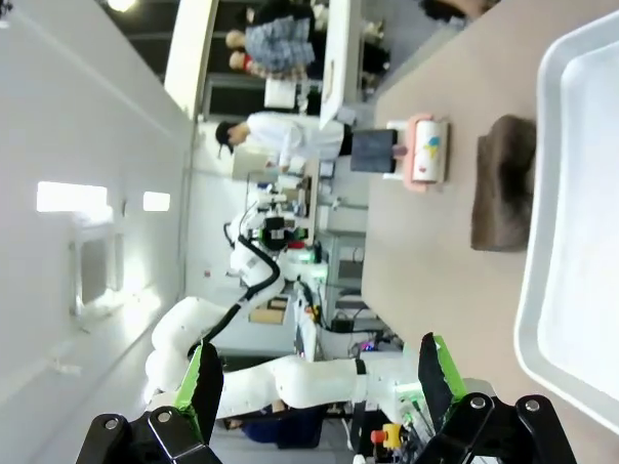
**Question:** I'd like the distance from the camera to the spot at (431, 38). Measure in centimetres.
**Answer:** 238.1

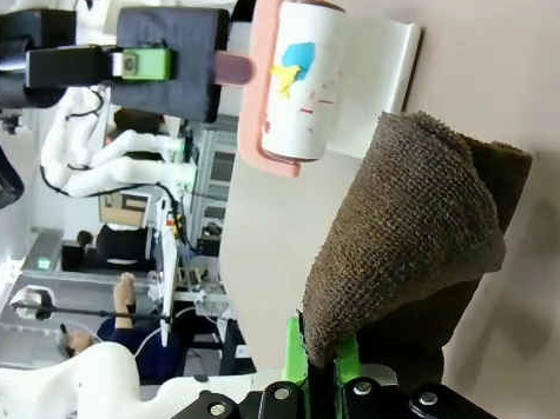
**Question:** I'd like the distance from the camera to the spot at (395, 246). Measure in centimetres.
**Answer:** 11.3

